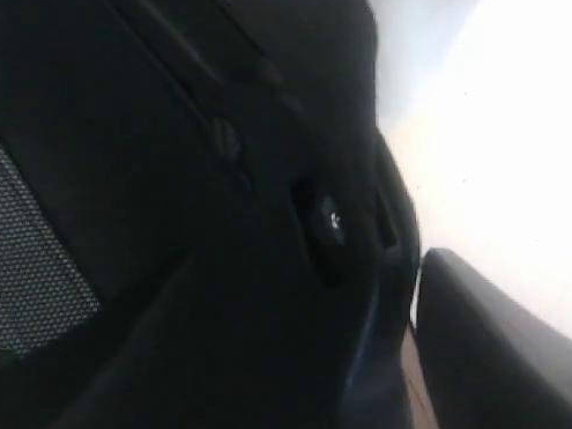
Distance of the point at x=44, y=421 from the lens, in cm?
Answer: 5.9 cm.
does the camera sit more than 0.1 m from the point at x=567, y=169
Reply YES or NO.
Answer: YES.
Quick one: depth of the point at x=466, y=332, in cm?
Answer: 9.4 cm.
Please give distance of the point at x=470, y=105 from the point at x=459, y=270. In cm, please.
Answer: 20.3 cm.
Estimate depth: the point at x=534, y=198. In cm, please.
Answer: 28.7 cm.
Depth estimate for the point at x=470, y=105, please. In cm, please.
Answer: 28.7 cm.
